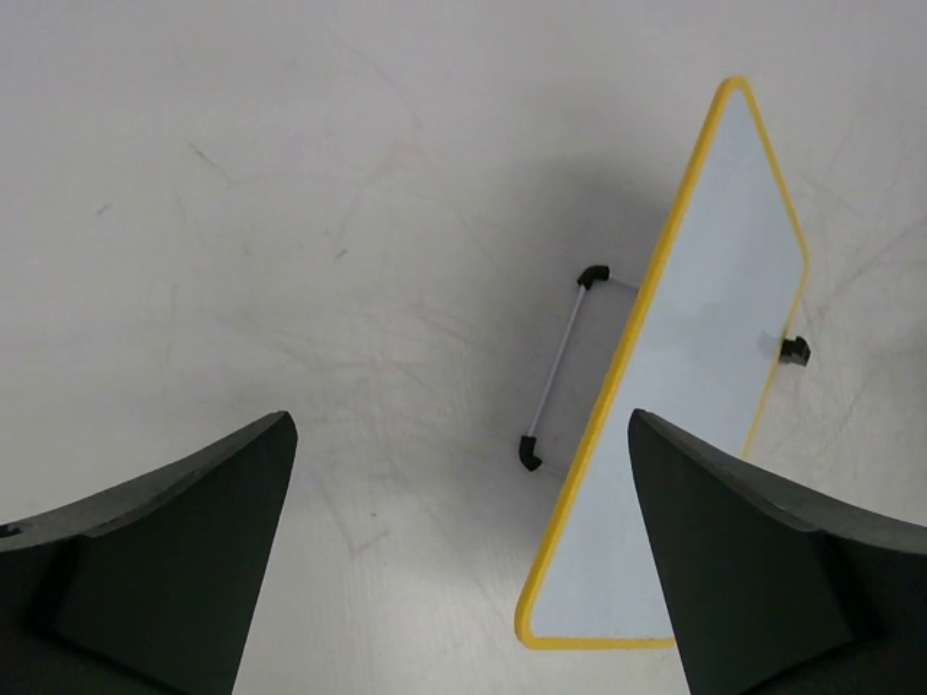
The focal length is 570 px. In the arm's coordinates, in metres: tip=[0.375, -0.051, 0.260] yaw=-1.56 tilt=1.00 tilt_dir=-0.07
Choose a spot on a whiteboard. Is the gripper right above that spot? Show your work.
Whiteboard: at (697, 355)
Going straight down, the gripper lands at: (420, 419)
Error right in the picture ≈ 0.146 m
Error up in the picture ≈ 0.034 m
Picture right, in the arm's axes = (cos(yaw), sin(yaw)) = (cos(-1.56), sin(-1.56)) = (0.011, -1.000)
Picture up, in the arm's axes = (-sin(yaw), cos(yaw)) = (1.000, 0.011)
Move = error right * picture right + error up * picture up = 0.146 * (0.011, -1.000) + 0.034 * (1.000, 0.011) = (0.036, -0.146) m
New position = tip + move = (0.375, -0.051) + (0.036, -0.146) = (0.411, -0.197) m
Distance to move = sqrt(0.036^2 + (-0.146)^2) = 0.150 m
Lined up (within 0.02 m)? 0.150 >= 0.02, so no
